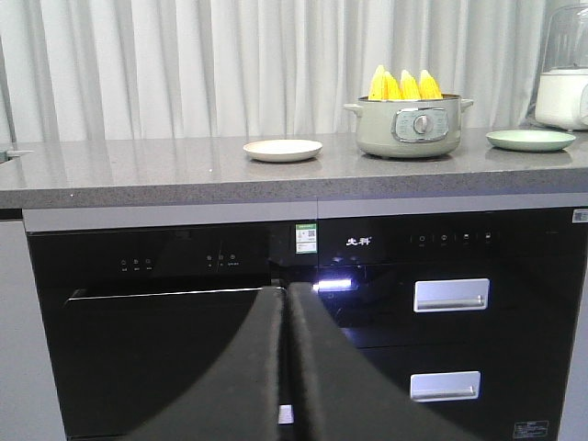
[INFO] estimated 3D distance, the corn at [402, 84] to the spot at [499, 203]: 39.7 centimeters
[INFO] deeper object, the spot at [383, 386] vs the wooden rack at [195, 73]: not in the image
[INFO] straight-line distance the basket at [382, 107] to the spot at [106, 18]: not visible
